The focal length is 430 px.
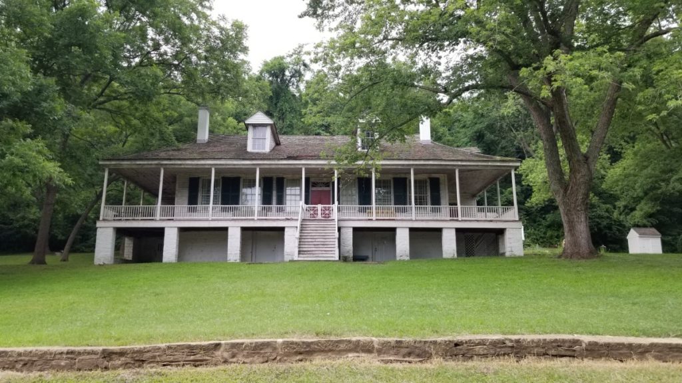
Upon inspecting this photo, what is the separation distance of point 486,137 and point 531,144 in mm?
4017

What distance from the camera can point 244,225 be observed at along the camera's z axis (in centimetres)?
1914

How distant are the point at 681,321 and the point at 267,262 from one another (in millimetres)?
12620

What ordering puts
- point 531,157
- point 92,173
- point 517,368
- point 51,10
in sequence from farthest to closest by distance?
point 531,157
point 92,173
point 51,10
point 517,368

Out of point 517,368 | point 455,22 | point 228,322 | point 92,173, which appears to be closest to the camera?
point 517,368

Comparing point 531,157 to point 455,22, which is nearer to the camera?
point 455,22

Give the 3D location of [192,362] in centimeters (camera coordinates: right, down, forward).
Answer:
(-190, 220, 555)

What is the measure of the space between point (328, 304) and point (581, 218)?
10557 mm

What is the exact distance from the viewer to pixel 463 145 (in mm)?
41781

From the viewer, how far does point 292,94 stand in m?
50.6

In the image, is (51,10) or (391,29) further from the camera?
(51,10)

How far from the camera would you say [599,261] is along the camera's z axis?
46.6 ft

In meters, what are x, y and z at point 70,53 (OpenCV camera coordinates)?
(-9.79, -5.01, 15.72)

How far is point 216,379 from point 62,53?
1549 centimetres

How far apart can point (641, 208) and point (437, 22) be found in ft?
66.4

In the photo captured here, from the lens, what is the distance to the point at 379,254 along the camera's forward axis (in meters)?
21.1

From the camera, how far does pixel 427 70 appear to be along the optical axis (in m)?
14.2

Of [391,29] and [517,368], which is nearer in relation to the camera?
[517,368]

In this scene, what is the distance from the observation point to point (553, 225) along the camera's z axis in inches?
1374

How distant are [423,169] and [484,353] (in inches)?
639

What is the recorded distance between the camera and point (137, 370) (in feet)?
17.8

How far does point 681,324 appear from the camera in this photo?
22.0ft

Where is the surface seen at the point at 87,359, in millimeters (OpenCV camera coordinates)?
(-3225, 2140, 5516)
